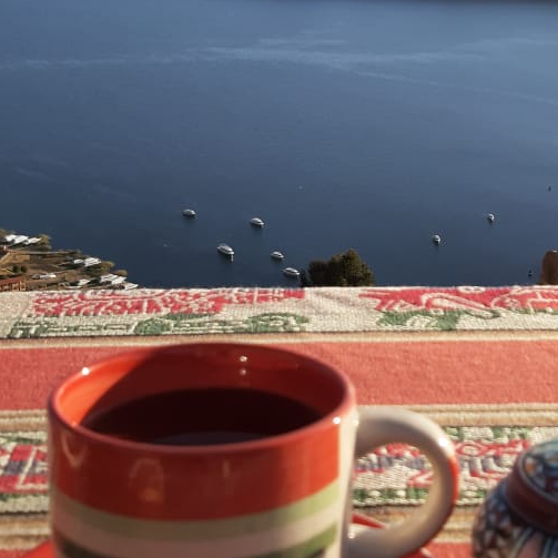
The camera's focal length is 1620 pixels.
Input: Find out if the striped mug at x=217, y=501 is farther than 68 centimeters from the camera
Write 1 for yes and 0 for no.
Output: 0
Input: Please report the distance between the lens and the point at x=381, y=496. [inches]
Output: 26.6 inches
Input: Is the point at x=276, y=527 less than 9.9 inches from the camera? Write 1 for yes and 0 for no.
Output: 0
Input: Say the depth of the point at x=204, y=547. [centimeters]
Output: 44.8 centimeters
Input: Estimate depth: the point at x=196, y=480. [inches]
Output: 17.5 inches
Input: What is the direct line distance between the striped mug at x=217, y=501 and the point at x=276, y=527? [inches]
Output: 0.8 inches
